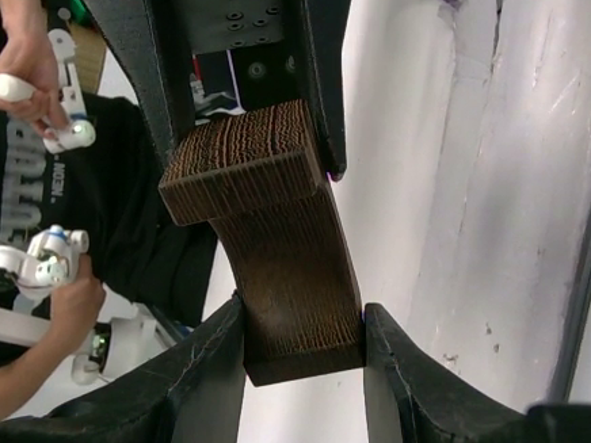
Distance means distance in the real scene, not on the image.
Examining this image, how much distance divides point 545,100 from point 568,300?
0.382 feet

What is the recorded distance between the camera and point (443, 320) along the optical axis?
13.35 inches

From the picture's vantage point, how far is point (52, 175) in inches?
36.45

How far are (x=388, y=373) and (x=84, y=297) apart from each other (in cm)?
95.0

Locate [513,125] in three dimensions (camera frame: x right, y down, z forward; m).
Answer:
(0.133, -0.059, 0.322)

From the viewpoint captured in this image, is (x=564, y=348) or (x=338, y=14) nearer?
(x=338, y=14)

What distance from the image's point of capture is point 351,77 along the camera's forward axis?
55.4cm

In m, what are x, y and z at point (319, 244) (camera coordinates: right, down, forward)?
(0.006, 0.006, 0.126)

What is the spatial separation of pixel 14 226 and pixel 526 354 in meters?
0.874

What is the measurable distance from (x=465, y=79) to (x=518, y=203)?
0.402ft

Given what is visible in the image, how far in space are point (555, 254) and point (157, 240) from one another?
2.595 feet

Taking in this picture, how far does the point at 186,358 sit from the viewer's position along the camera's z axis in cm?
10.1

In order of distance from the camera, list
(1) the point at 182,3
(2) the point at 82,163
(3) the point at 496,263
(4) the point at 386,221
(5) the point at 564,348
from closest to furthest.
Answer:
(1) the point at 182,3 → (5) the point at 564,348 → (3) the point at 496,263 → (4) the point at 386,221 → (2) the point at 82,163

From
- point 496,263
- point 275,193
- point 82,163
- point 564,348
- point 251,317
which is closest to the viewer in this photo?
point 275,193

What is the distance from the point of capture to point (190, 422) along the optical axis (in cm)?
8.2

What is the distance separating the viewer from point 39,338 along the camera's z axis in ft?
3.223

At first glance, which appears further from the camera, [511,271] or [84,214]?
[84,214]

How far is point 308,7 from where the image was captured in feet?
0.420

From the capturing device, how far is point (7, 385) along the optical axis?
3.079 feet

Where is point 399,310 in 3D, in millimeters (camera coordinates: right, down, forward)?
(78, 68, 396)

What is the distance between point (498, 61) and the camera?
0.347 m

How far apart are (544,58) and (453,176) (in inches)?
3.83

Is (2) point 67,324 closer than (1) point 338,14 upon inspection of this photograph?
No
